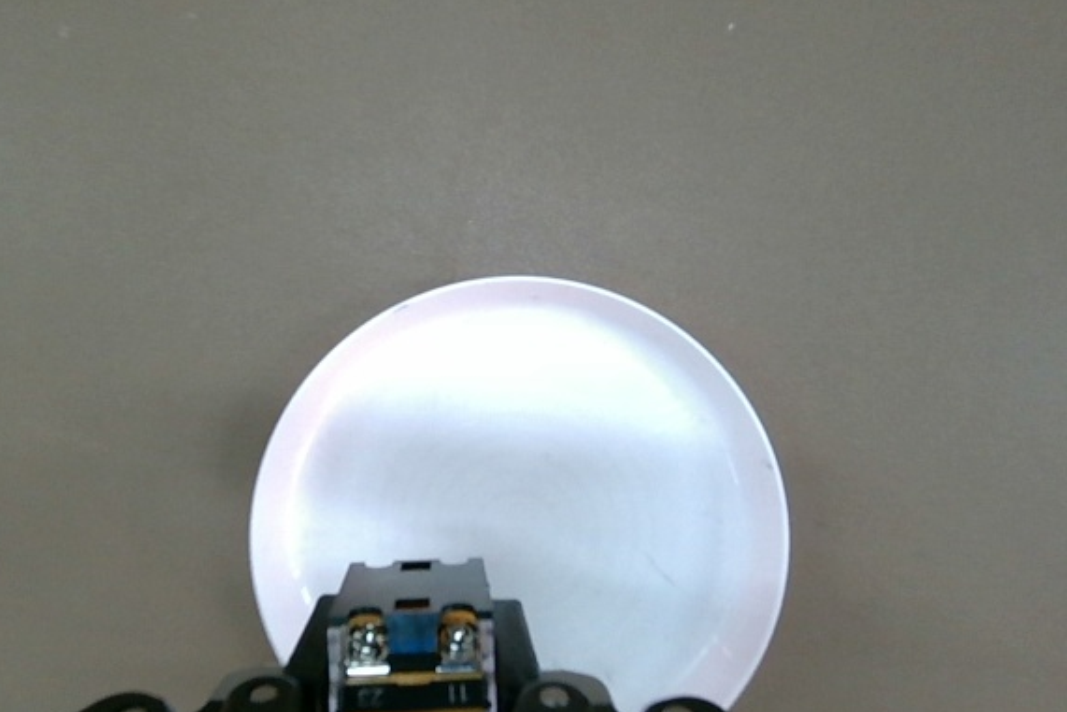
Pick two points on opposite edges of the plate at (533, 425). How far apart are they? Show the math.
True size ~ 18.3 cm
Edges: (270, 444), (788, 530)
Size in the image = sqrt((788 - 270)**2 + (530 - 444)**2) = 525 px
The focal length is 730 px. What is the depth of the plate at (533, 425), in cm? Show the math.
Depth = focal length * true size / size in the image = 730 * 18.3 / 525 = 25.4 cm
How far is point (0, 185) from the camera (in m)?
0.271
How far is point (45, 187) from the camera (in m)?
0.270
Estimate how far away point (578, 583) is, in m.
0.261
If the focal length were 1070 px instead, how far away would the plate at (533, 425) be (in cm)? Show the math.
Depth = focal length * true size / size in the image = 1070 * 18.3 / 525 = 37.3 cm
